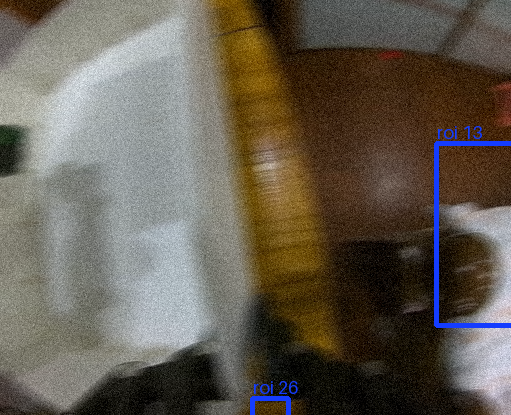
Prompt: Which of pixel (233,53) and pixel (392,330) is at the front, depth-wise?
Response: pixel (233,53)

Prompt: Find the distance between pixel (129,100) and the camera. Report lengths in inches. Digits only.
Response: 6.6

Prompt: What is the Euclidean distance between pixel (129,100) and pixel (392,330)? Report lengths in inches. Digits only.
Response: 24.7

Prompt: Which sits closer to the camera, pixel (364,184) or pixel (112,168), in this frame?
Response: pixel (112,168)

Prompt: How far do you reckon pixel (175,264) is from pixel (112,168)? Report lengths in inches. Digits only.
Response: 3.6

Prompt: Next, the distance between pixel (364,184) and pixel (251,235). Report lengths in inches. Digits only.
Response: 28.9

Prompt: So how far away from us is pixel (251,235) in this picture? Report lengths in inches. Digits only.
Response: 5.4

